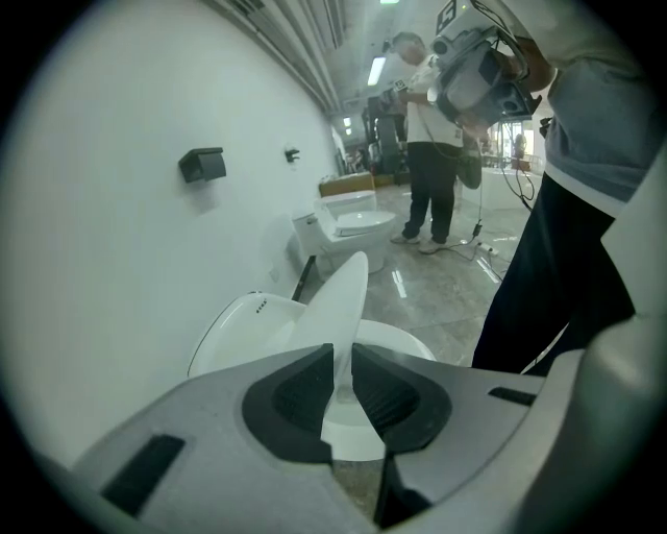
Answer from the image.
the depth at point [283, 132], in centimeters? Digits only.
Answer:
126.3
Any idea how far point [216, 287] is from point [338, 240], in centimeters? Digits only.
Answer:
76.9
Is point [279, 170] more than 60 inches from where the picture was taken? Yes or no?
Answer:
no
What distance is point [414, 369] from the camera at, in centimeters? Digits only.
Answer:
6.6
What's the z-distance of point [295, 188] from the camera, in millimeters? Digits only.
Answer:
1452
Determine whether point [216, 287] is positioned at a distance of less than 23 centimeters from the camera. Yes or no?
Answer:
no
